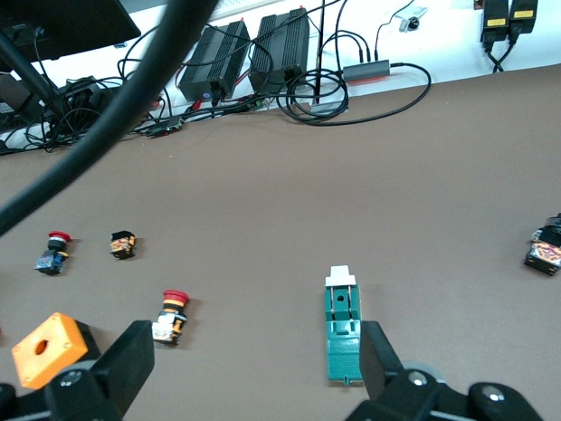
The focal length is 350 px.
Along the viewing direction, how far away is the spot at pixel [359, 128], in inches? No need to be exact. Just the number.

26

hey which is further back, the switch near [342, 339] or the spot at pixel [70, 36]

spot at pixel [70, 36]

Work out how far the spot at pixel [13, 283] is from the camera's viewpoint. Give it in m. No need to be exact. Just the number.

0.69

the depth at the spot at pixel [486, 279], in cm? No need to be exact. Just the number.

45

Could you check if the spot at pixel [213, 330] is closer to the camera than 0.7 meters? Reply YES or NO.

YES

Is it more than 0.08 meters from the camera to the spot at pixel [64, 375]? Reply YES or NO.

YES

